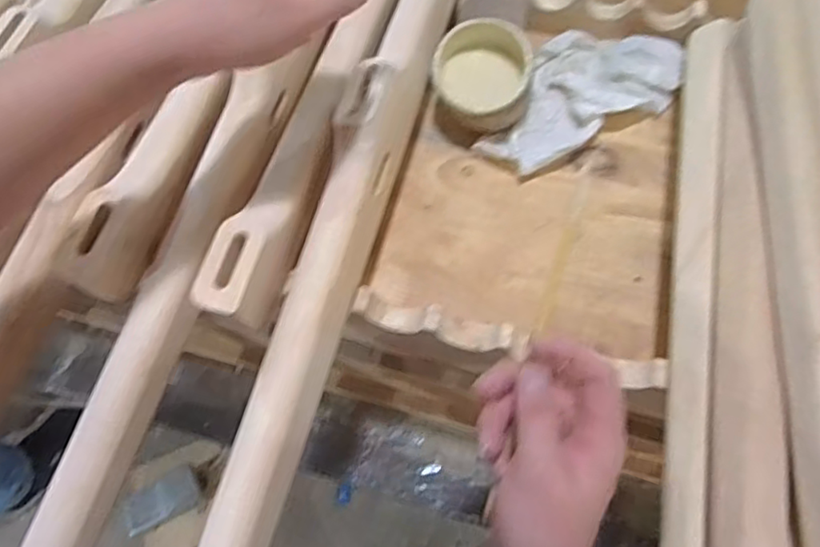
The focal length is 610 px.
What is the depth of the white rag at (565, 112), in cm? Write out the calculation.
Opposite edges: (474, 149), (680, 44)
Actual size: about 20.2 cm
Size in pixels = sqrt((680 - 474)^2 + (149 - 44)^2) = 231 px
Depth = focal length * actual size / size in pixels = 610 * 20.2 / 231 = 53.3 cm
